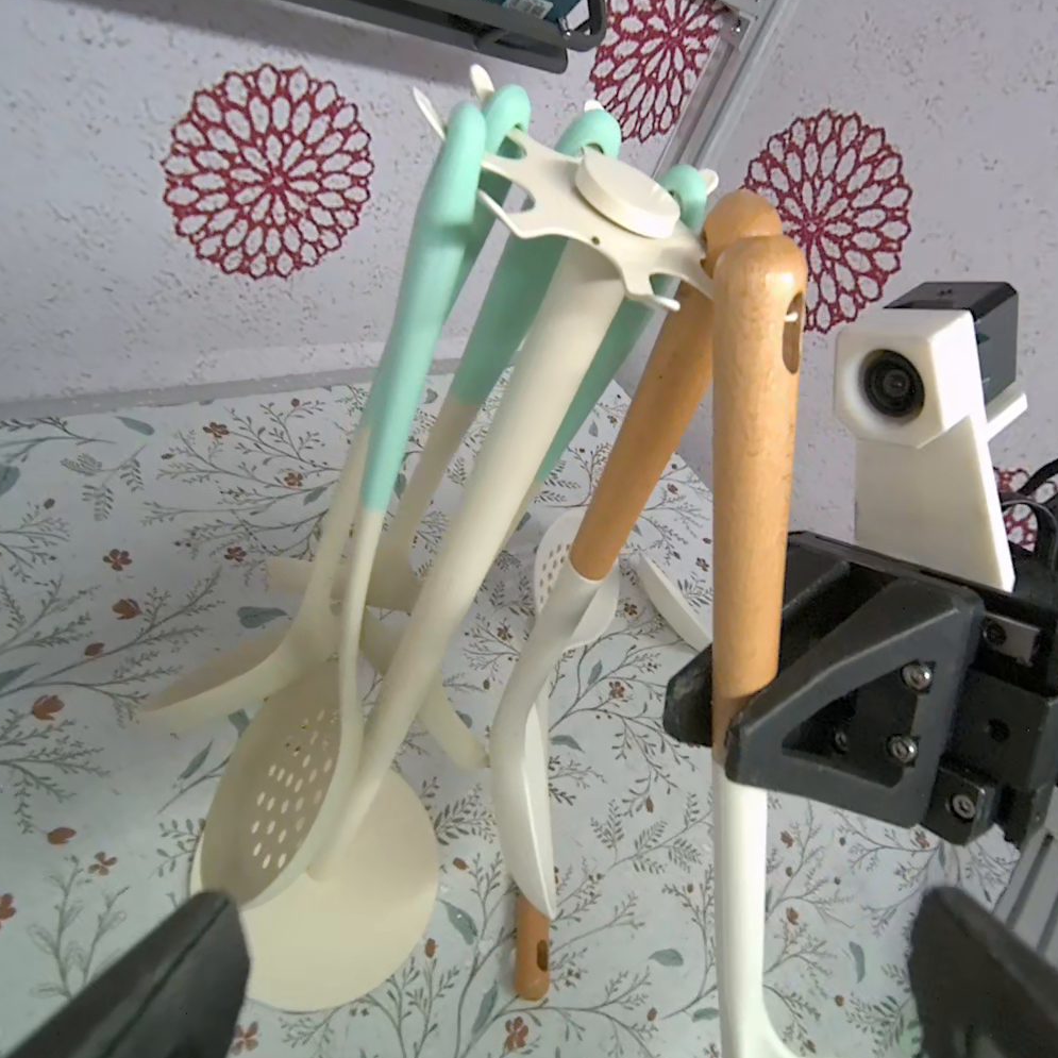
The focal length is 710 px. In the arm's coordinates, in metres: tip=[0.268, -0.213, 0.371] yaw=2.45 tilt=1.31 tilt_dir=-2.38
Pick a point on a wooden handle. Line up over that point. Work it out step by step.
Wooden handle: pixel (763, 274)
Spot straight below the gripper: below the picture
Gap right in the picture ≈ 0.016 m
Gap up in the picture ≈ 0.107 m
Picture right, in the arm's axes = (cos(yaw), sin(yaw)) = (cos(2.45), sin(2.45)) = (-0.770, 0.638)
Picture up, in the arm's axes = (-sin(yaw), cos(yaw)) = (-0.638, -0.770)
Move = gap right × picture right + gap up × picture up = 0.016 × (-0.770, 0.638) + 0.107 × (-0.638, -0.770) = (-0.081, -0.072) m
Target = tip + move = (0.268, -0.213) + (-0.081, -0.072) = (0.187, -0.285) m
Distance to move = √((-0.081)² + (-0.072)²) = 0.108 m
Lined up before the move (within 0.02 m)? 0.108 ≥ 0.02, so no
